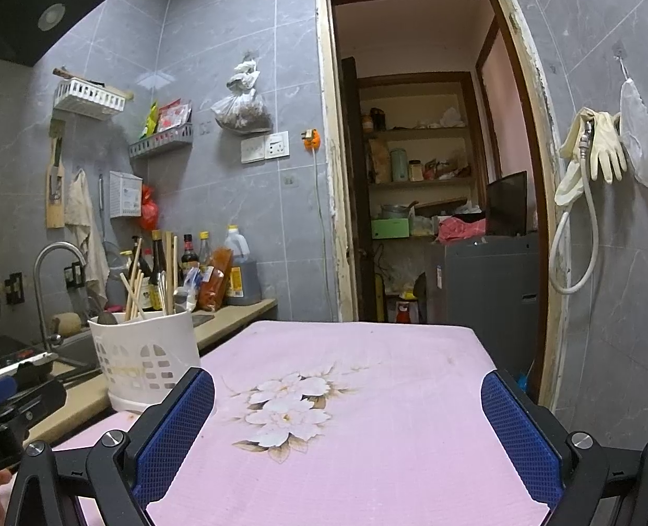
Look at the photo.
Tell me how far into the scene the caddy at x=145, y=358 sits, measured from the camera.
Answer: 320mm
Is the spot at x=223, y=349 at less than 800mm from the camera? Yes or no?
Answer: Yes
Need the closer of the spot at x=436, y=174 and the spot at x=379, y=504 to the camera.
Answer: The spot at x=379, y=504
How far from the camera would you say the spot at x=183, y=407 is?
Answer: 85mm
